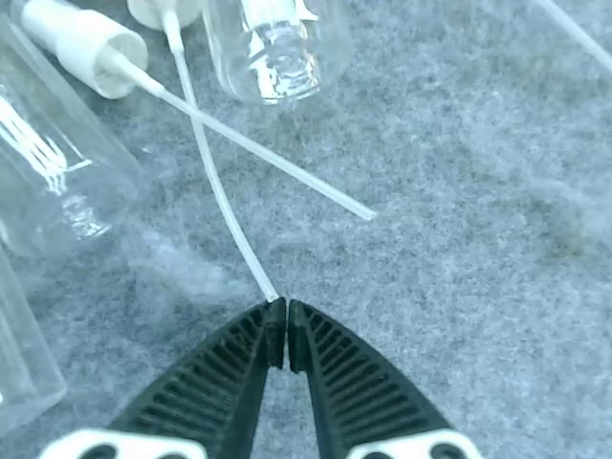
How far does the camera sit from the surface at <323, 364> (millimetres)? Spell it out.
One hundred millimetres.
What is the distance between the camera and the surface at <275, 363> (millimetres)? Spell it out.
One hundred twenty millimetres.
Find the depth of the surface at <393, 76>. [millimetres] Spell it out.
One hundred fifty millimetres.
